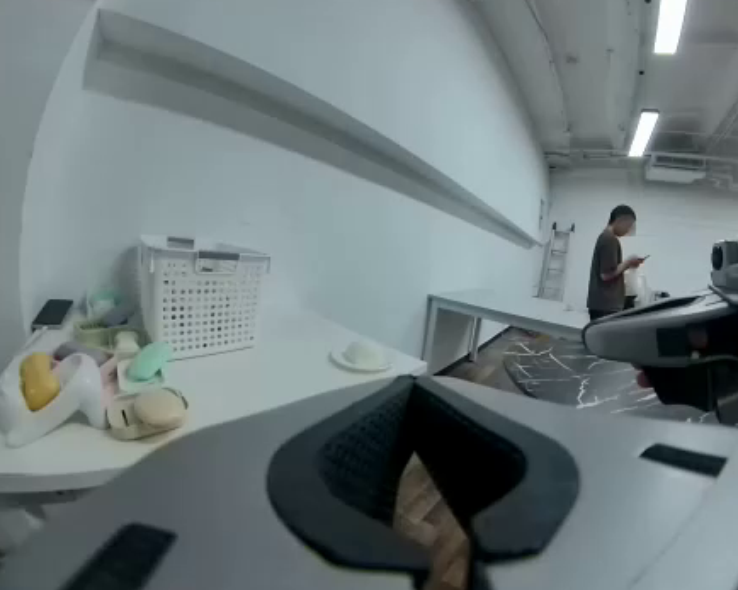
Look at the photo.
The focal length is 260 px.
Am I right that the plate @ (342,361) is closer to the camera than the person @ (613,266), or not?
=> yes
